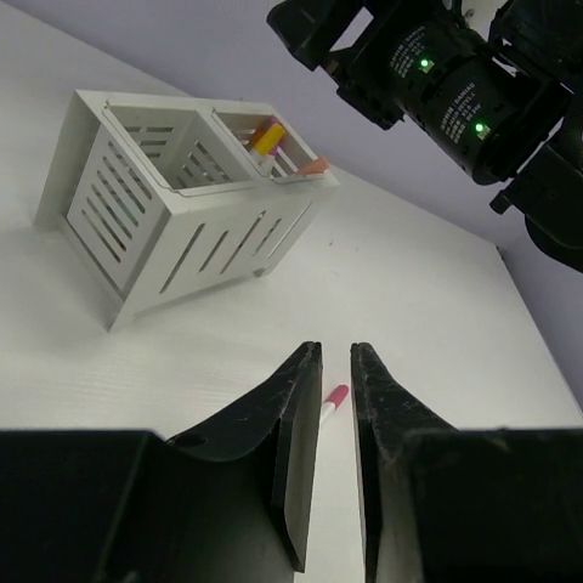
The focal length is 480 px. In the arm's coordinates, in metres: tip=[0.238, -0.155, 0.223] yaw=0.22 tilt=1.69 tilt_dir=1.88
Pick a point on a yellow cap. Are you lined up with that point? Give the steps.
Yellow cap: at (267, 142)
Going straight down, the gripper lands at: (121, 557)
Gap right in the picture ≈ -0.017 m, after correcting for the viewing angle (in raw pixels, the point is right of the landing spot)
Gap up in the picture ≈ 0.302 m
Picture right, in the arm's axes = (cos(yaw), sin(yaw)) = (cos(0.22), sin(0.22)) = (0.976, 0.218)
Picture up, in the arm's axes = (-sin(yaw), cos(yaw)) = (-0.218, 0.976)
Move = gap right × picture right + gap up × picture up = -0.017 × (0.976, 0.218) + 0.302 × (-0.218, 0.976) = (-0.082, 0.291) m
Target = tip + move = (0.238, -0.155) + (-0.082, 0.291) = (0.156, 0.136) m
Length of the move = √((-0.082)² + 0.291²) = 0.302 m
Lined up (within 0.02 m)? 0.302 ≥ 0.02, so no
